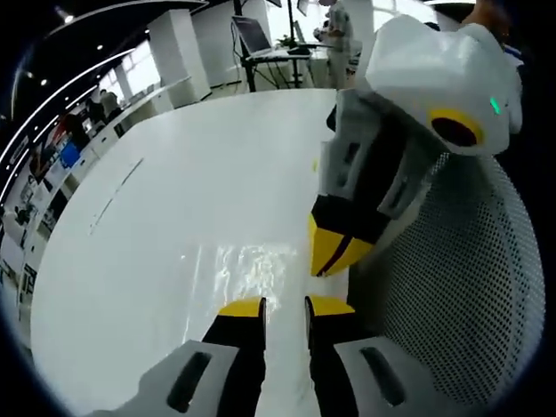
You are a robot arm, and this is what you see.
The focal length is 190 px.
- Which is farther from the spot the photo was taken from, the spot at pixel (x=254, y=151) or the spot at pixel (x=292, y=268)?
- the spot at pixel (x=254, y=151)
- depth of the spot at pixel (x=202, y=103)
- around 0.728m
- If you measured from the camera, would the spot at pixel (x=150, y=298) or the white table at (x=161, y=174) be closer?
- the spot at pixel (x=150, y=298)
